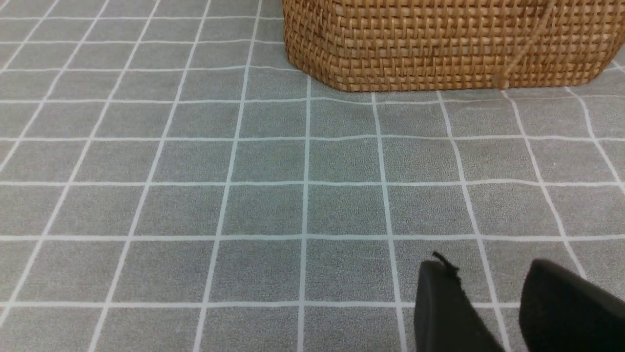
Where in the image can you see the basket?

439,43

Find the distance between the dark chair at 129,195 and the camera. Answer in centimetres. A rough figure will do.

can't see any dark chair

